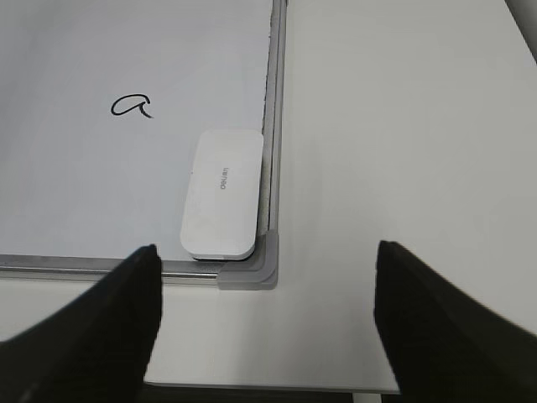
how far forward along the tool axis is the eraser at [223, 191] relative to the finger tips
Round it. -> About 0.24 meters.
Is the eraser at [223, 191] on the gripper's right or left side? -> Left, judging by the image.
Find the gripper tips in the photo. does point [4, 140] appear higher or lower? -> Point [4, 140] is higher in the photo.
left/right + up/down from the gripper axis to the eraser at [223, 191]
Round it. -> It's 0.03 meters to the left and 0.09 meters down.
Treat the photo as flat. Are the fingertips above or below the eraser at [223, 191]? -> The fingertips appear below the eraser at [223, 191] in the photo.
